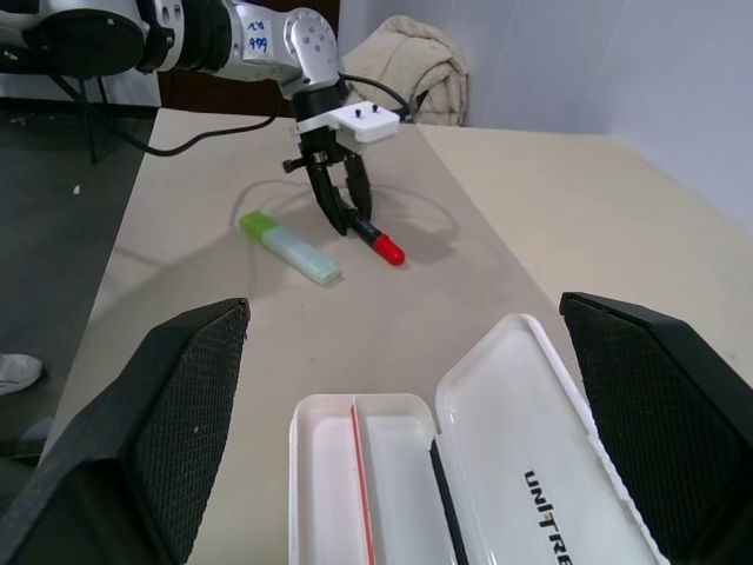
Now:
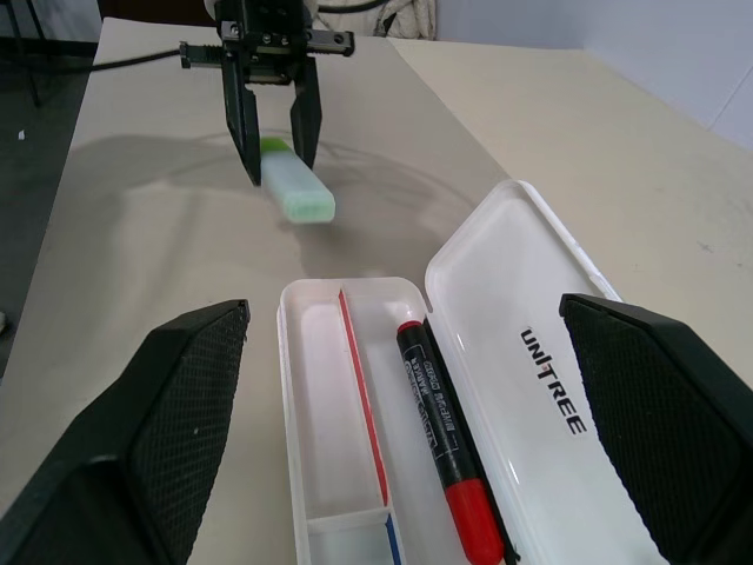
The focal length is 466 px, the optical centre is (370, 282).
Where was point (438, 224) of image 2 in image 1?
[454, 329]
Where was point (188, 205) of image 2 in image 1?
hidden
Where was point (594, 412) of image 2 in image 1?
on the gripper
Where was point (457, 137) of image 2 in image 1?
[478, 233]
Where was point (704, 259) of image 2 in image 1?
hidden
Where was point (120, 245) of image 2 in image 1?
hidden
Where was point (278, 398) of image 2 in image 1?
[285, 517]
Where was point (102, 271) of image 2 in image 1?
hidden
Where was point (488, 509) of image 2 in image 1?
out of view
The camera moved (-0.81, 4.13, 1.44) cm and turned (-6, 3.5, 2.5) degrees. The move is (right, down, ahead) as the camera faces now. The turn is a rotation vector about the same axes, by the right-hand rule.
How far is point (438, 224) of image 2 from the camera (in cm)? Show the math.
Match in image 1: (454, 329)
Lens distortion: small
Without the rotation = (454, 329) rotated by (6, -3.5, -2.5) degrees = (425, 277)
Disparity in y = 277 - 224 = 53 px
Pixels from centre = 277 - 282 = -5 px
Depth = (focal length * move down - pixels from centre * move ahead) / disparity = (466 * 4.13 - (-5) * 1.44) / 53 = (1924.58 - (-7.2)) / 53 = 1931.78 / 53 = 36.4 cm
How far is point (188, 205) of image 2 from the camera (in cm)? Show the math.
Match in image 1: hidden, so can't triangulate
Estimated depth ~ 34.0 cm
